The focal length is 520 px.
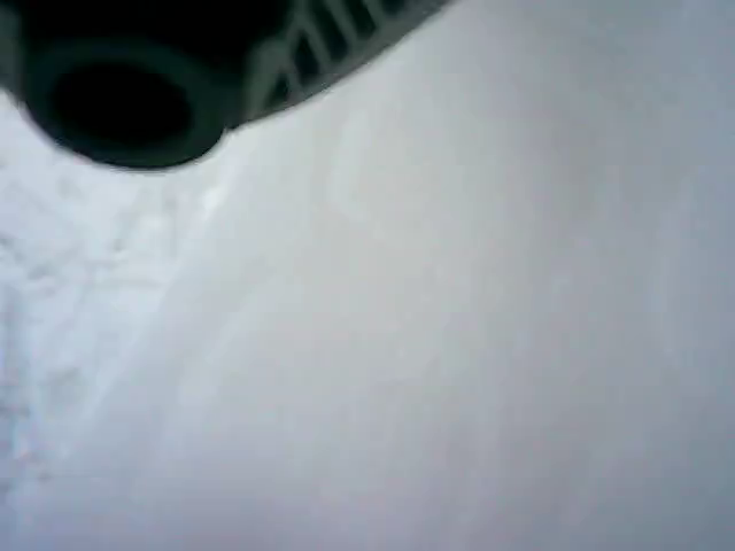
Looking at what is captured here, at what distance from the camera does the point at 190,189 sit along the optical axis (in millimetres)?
211

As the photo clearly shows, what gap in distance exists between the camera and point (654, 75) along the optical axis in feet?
0.64

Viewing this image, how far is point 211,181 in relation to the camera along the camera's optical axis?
21.0cm

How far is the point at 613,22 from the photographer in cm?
18.9

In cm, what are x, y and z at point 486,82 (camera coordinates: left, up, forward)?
(-4.7, 6.9, 19.6)

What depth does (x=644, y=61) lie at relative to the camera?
7.62 inches

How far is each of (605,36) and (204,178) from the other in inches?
6.32

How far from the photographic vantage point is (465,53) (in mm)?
192

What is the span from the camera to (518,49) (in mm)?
192

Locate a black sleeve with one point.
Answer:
(115,103)

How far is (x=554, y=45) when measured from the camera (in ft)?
0.63

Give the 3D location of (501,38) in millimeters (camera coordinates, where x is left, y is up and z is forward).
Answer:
(-51, 83, 191)

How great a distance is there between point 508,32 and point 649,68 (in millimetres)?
55
